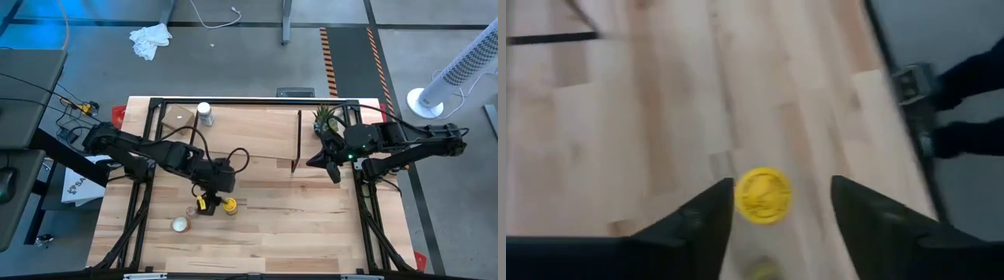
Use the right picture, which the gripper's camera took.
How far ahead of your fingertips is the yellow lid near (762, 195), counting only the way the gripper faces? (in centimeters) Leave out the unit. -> 9
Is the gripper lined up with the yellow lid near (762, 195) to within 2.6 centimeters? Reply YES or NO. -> NO
